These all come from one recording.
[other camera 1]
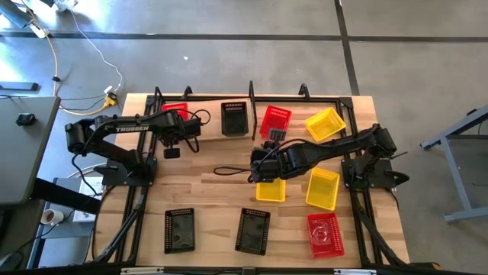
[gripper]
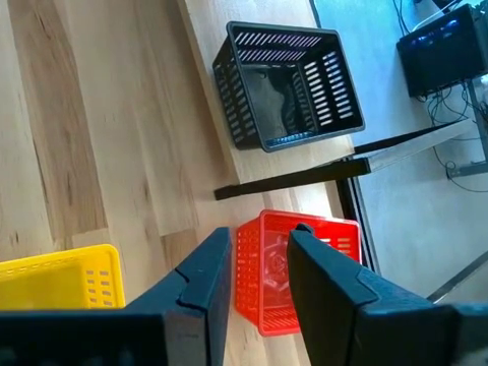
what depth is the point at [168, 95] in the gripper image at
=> 0.34 metres
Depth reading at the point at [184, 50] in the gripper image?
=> 0.36 metres
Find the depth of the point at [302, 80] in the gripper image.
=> 0.40 metres
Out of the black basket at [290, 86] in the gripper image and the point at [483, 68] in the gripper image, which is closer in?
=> the black basket at [290, 86] in the gripper image
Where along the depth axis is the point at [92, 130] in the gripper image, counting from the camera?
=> 0.28 metres
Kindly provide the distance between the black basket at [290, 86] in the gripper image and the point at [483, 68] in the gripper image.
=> 2.42 metres
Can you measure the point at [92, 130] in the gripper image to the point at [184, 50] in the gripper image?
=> 0.14 metres
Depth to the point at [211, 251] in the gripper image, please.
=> 0.08 metres
